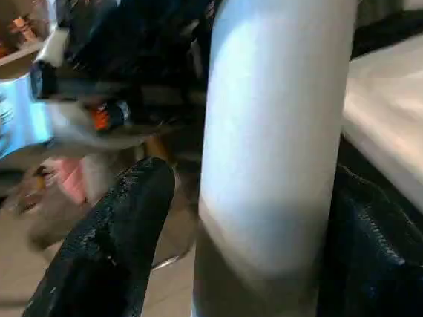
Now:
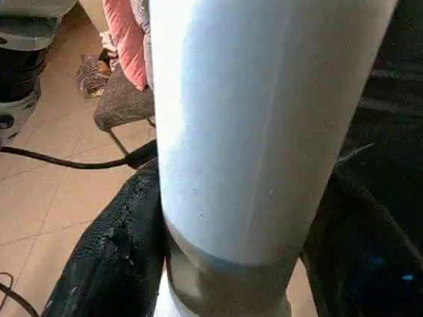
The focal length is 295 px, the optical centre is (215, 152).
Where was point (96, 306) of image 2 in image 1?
on the gripper
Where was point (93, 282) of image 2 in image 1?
on the gripper
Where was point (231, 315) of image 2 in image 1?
out of view
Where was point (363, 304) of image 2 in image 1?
on the gripper
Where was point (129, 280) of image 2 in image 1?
on the gripper
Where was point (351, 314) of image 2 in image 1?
on the gripper
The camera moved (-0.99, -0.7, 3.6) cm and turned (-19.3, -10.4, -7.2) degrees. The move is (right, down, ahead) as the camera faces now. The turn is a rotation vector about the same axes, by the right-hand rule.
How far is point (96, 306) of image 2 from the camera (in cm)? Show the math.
Match in image 1: it moves with the camera, so can't triangulate
Depth ~ 5.5 cm
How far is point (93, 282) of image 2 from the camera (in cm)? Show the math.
Match in image 1: it moves with the camera, so can't triangulate
Depth ~ 5.6 cm
